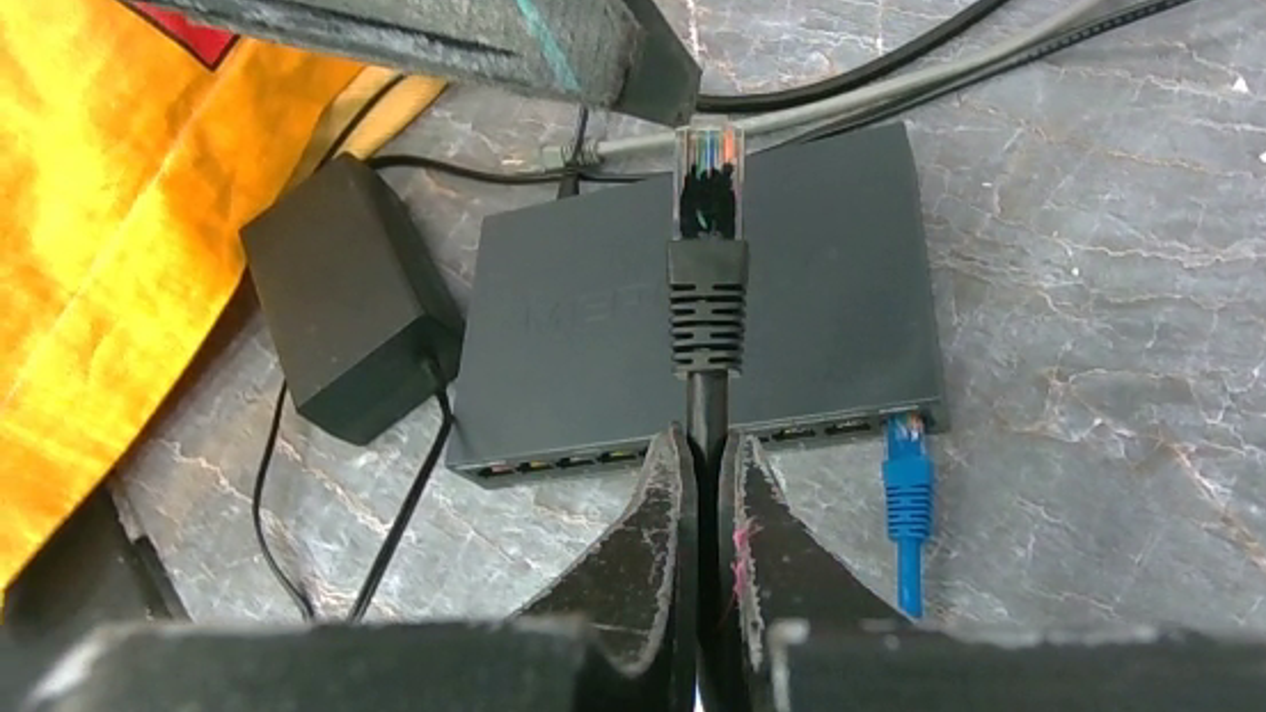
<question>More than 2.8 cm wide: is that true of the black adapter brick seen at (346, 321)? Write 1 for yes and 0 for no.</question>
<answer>1</answer>
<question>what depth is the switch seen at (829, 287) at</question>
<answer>27.1 cm.</answer>
